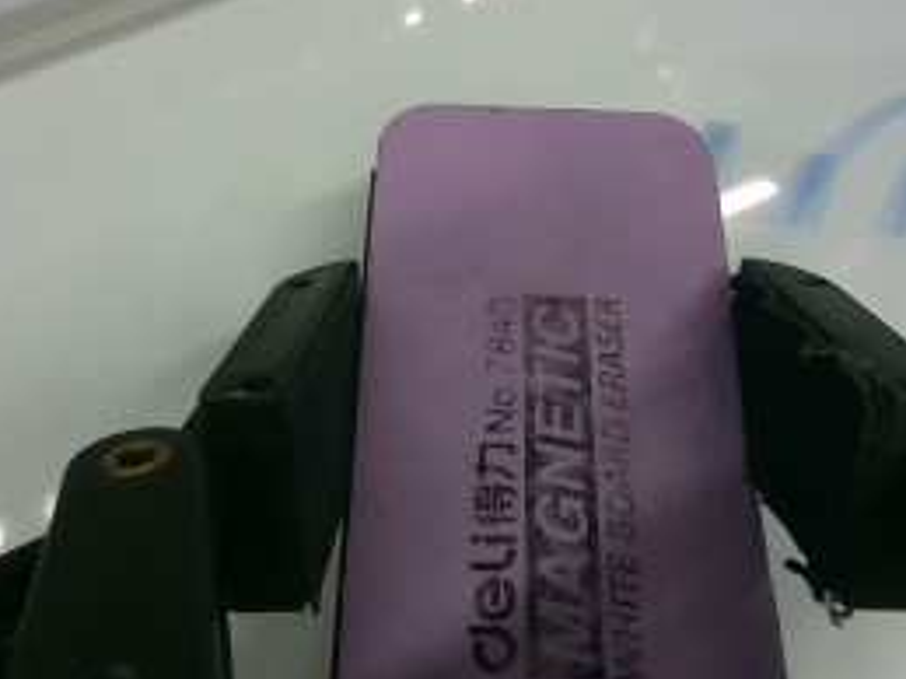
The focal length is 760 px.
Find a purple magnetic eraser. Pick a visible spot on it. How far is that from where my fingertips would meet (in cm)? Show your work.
Where the fingertips would meet: pixel (540, 345), depth ~ 11.4 cm
Purple magnetic eraser: pixel (554, 575), depth ~ 7.7 cm
Ahead = object depth - fingertip depth = 7.7 - 11.4 = -3.7 cm
Right of the fingertips ~ -0.2 cm
Down from the fingertips ~ 2.1 cm
Distance = sqrt(ahead**2 + right**2 + down**2) = sqrt((-3.7)**2 + (-0.2)**2 + 2.1**2) = 4.3 cm
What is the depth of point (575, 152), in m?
0.100
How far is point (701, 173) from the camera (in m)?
0.100
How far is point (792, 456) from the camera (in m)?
0.077
